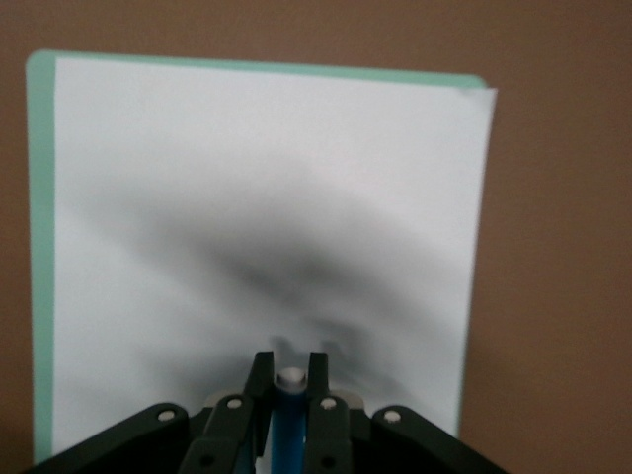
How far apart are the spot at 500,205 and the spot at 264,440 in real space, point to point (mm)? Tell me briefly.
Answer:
From the spot at 500,205 to the spot at 264,440 it is 153 mm.
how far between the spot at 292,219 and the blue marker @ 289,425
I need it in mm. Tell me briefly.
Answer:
Taking depth into account, the spot at 292,219 and the blue marker @ 289,425 are 92 mm apart.
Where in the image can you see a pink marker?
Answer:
I don't see any pink marker in this image.
